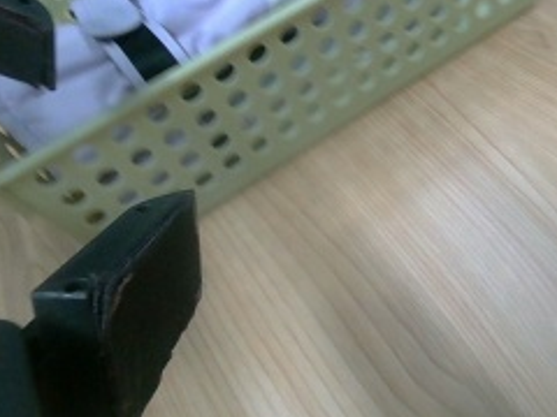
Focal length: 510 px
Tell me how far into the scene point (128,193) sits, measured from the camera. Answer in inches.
8 in.
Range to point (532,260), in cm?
Maybe 19 cm.
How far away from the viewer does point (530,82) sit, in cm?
Its depth is about 24 cm.
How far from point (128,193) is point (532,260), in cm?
Estimated: 17 cm.
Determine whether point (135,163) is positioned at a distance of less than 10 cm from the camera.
no
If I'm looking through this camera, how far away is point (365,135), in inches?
The depth is 10 in.
